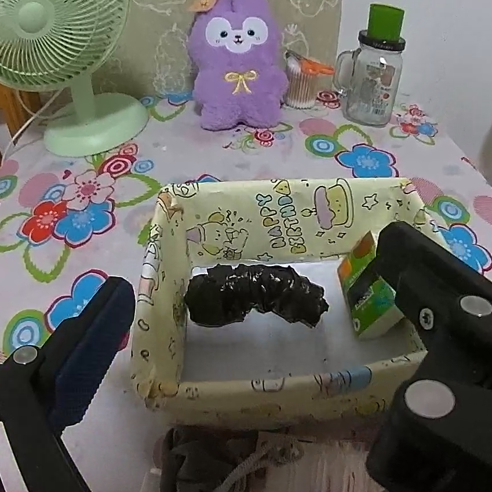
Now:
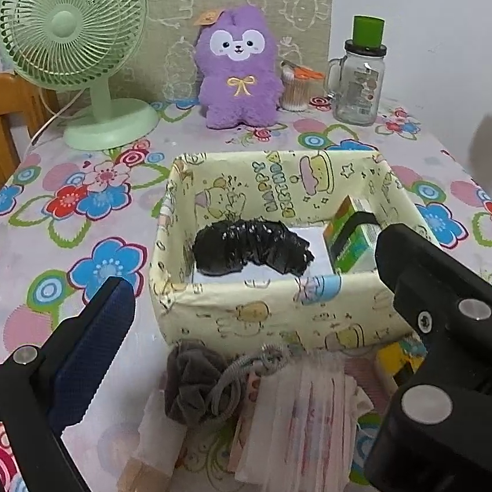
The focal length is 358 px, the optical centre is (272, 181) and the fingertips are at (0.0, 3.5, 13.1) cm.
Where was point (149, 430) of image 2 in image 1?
out of view
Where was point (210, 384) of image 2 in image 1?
[213, 484]
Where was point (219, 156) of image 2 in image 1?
[215, 186]
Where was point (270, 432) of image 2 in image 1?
out of view
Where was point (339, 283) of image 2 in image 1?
[368, 378]
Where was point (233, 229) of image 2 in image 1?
[233, 279]
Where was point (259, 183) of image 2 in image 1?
[265, 218]
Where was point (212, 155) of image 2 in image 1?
[207, 185]
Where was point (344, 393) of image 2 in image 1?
[364, 480]
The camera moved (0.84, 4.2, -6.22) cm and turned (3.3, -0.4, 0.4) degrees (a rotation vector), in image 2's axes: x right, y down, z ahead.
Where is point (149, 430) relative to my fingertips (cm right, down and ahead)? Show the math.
Same point in image 1: out of view, so can't triangulate
Estimated depth ≈ 18.0 cm
Right of the camera ≈ -8.0 cm
Down from the camera ≈ 16.2 cm
From the fingertips = (right, down, depth) - fingertips = (-8.0, 16.2, 18.0) - (0.0, 3.5, 13.1) = (-8.0, 12.7, 4.9) cm
Would closing now pinch that exact spot? no
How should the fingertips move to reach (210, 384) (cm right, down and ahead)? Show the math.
Same point in image 1: (213, 484)
Lens distortion: too large to triangulate
Estimated depth ≈ 19.0 cm
Right of the camera ≈ -3.7 cm
Down from the camera ≈ 12.3 cm
From the fingertips = (right, down, depth) - fingertips = (-3.7, 12.3, 19.0) - (0.0, 3.5, 13.1) = (-3.7, 8.8, 5.9) cm
Would closing now pinch that exact spot? no
